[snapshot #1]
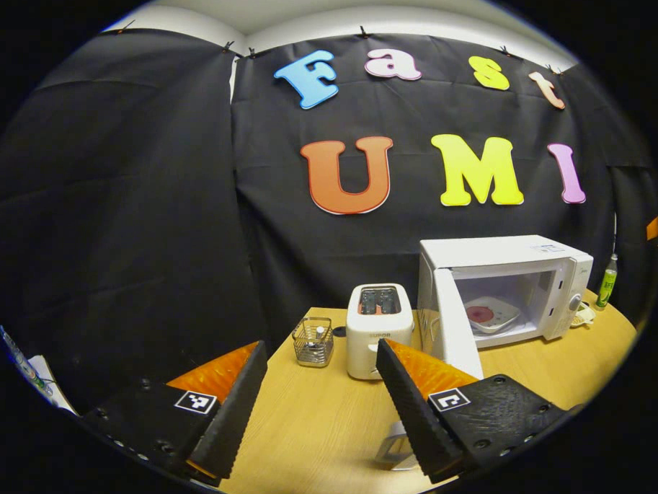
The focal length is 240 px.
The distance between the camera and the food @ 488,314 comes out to 44.6cm.
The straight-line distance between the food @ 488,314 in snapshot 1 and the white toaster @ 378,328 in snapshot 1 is 33.2cm.
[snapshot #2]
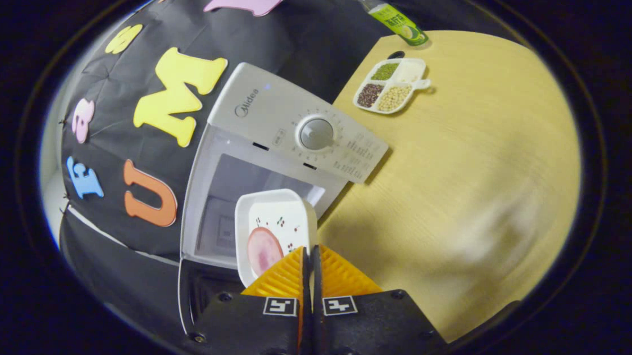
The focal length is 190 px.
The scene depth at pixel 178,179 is 54.7cm.
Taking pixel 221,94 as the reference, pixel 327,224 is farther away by 18.0cm.
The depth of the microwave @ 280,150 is 19.6cm.
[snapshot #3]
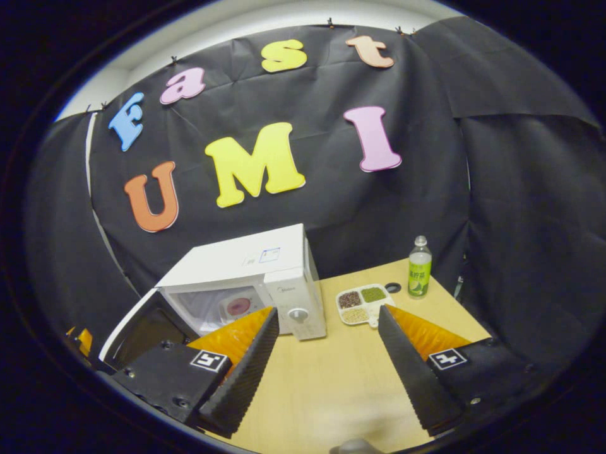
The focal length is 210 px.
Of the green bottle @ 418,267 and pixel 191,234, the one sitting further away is pixel 191,234.
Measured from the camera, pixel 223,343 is 8.7cm away.
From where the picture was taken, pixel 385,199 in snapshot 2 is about 24.2cm away.
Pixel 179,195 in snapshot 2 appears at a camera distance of 57.8cm.
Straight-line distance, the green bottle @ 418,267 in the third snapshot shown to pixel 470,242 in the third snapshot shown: 57.9cm.
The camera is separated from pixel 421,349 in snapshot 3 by 7.0cm.
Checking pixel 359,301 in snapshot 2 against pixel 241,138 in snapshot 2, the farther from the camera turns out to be pixel 241,138 in snapshot 2.
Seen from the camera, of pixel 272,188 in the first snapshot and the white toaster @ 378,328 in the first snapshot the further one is pixel 272,188 in the first snapshot.
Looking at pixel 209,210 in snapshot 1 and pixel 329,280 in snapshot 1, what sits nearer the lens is pixel 209,210 in snapshot 1.
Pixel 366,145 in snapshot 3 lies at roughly 64.5cm from the camera.
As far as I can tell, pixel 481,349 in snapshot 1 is 39.4cm from the camera.
